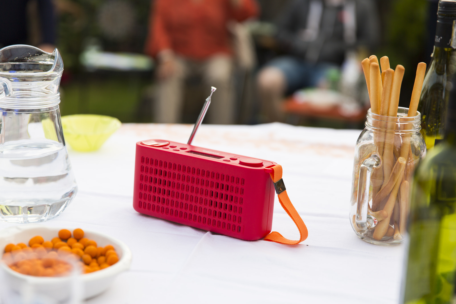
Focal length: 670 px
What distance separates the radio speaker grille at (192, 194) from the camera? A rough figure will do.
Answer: Roughly 70 cm from the viewpoint.
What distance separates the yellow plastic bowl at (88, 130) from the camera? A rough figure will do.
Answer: Roughly 99 cm from the viewpoint.
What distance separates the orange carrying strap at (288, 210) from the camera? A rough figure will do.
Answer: Roughly 68 cm from the viewpoint.
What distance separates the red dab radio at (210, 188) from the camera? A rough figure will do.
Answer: Roughly 68 cm from the viewpoint.
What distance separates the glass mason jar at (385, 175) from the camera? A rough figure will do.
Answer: Roughly 66 cm from the viewpoint.
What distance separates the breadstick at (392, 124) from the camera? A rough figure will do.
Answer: Roughly 66 cm from the viewpoint.
